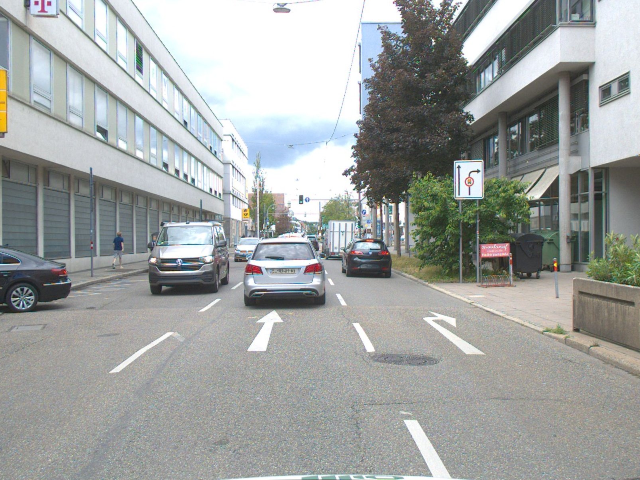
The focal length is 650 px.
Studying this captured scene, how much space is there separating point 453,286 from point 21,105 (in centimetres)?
1466

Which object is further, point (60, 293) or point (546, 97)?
point (546, 97)

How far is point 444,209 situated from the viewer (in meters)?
20.4

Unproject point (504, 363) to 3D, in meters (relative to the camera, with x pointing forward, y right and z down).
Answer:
(8.03, 2.29, 1.46)

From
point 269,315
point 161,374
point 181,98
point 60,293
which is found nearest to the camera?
point 161,374

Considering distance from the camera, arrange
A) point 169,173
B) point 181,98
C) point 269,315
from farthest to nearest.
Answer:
point 181,98 → point 169,173 → point 269,315

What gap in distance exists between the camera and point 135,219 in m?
37.8

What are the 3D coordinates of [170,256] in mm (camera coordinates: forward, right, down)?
(18020, -4171, 447)

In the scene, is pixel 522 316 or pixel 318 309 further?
pixel 318 309

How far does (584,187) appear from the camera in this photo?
25.8 meters

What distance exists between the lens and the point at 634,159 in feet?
68.3

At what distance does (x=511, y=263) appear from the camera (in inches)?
741

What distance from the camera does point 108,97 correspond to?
30.4m

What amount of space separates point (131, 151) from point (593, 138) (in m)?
22.8

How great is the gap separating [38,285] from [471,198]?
502 inches

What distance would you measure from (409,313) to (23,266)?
8.57m

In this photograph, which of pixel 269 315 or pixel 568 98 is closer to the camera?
pixel 269 315

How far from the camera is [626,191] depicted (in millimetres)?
23005

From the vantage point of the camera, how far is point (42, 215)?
24.5 meters

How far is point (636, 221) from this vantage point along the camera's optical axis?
22971mm

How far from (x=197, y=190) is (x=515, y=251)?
37.6 m

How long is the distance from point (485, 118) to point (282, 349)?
26.8m

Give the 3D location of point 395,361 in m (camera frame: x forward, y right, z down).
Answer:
(8.03, 0.94, 1.43)
